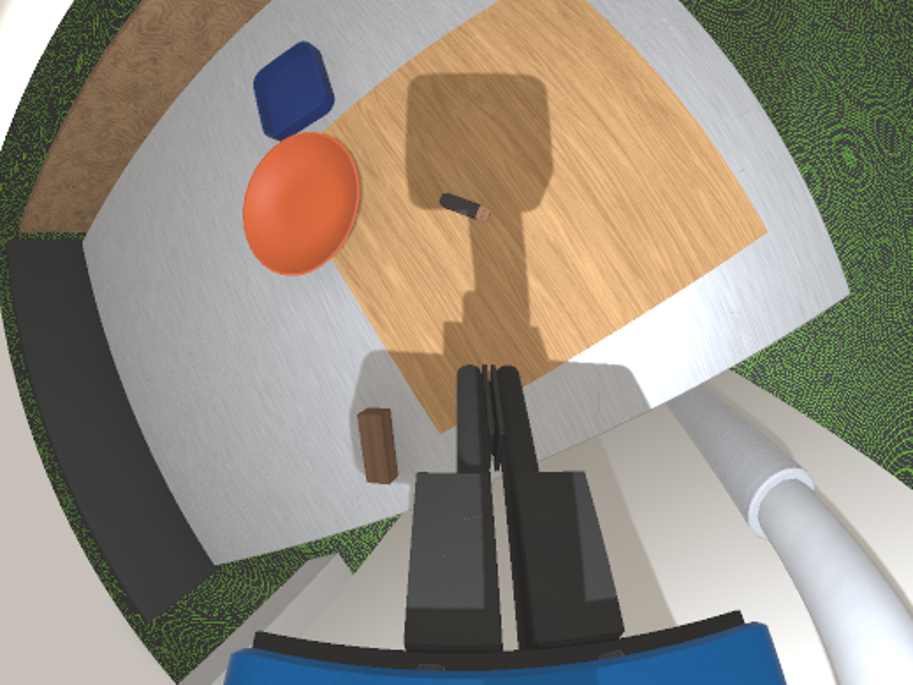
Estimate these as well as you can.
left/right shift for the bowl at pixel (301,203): 18.8 cm to the left
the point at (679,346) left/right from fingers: 20.6 cm to the right
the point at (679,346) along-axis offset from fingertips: 18.0 cm
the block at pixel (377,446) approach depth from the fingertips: 18.5 cm
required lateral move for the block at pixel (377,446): Left
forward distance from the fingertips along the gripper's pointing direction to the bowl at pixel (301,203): 33.7 cm
